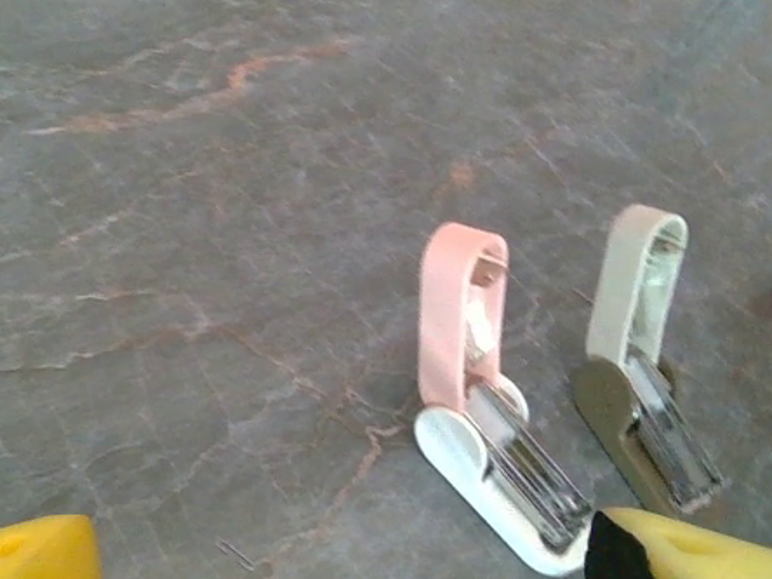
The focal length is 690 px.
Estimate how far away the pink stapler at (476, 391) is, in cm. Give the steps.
Actual span ≈ 10.5 cm
Opposite edges: (429, 243), (534, 569)
Span in pixels = √((534 − 429)² + (569 − 243)²) = 342 px
Distance = focal length × actual span / span in pixels = 690 × 10.5 / 342 = 21.2 cm
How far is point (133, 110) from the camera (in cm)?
28.0
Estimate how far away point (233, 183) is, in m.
0.27
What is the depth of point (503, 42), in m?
0.43
